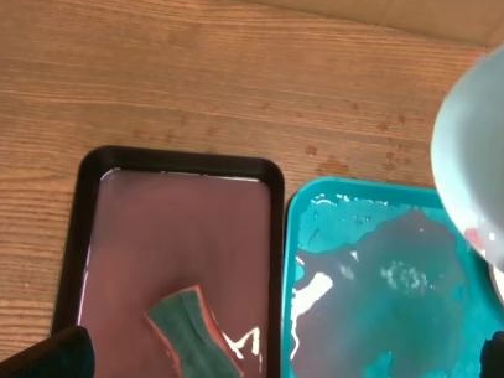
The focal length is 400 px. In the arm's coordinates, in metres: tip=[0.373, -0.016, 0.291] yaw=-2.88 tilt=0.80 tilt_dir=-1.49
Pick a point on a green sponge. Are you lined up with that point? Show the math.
Green sponge: pixel (192, 346)
Where the gripper would land if it went straight down: (228, 345)
Error right in the image ≈ -0.030 m
Error up in the image ≈ 0.000 m
Image right, in the arm's axes = (cos(yaw), sin(yaw)) = (cos(-2.88), sin(-2.88)) = (-0.966, -0.259)
Image up, in the arm's axes = (-sin(yaw), cos(yaw)) = (0.259, -0.966)
Move = error right × image right + error up × image up = -0.030 × (-0.966, -0.259) + 0.000 × (0.259, -0.966) = (0.029, 0.008) m
New position = tip + move = (0.373, -0.016) + (0.029, 0.008) = (0.402, -0.008) m
Length of the move = √(0.029² + 0.008²) = 0.030 m
Lined up (within 0.02 m)? 0.030 ≥ 0.02, so no
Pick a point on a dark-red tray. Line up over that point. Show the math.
Dark-red tray: pixel (176, 231)
Where the gripper would land if it went straight down: (228, 345)
Error right in the image ≈ -0.055 m
Error up in the image ≈ 0.105 m
Image right, in the arm's axes = (cos(yaw), sin(yaw)) = (cos(-2.88), sin(-2.88)) = (-0.966, -0.259)
Image up, in the arm's axes = (-sin(yaw), cos(yaw)) = (0.259, -0.966)
Move = error right × image right + error up × image up = -0.055 × (-0.966, -0.259) + 0.105 × (0.259, -0.966) = (0.080, -0.087) m
New position = tip + move = (0.373, -0.016) + (0.080, -0.087) = (0.453, -0.103) m
Length of the move = √(0.080² + (-0.087)²) = 0.118 m
Lined up already (within 0.02 m)? 0.118 ≥ 0.02, so no
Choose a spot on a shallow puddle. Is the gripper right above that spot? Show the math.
Shallow puddle: pixel (388, 306)
Where the gripper would land if it went straight down: (228, 345)
Error right in the image ≈ 0.160 m
Error up in the image ≈ 0.039 m
Image right, in the arm's axes = (cos(yaw), sin(yaw)) = (cos(-2.88), sin(-2.88)) = (-0.966, -0.259)
Image up, in the arm's axes = (-sin(yaw), cos(yaw)) = (0.259, -0.966)
Move = error right × image right + error up × image up = 0.160 × (-0.966, -0.259) + 0.039 × (0.259, -0.966) = (-0.144, -0.079) m
New position = tip + move = (0.373, -0.016) + (-0.144, -0.079) = (0.229, -0.095) m
Length of the move = √((-0.144)² + (-0.079)²) = 0.164 m
Lined up (within 0.02 m)? 0.164 ≥ 0.02, so no
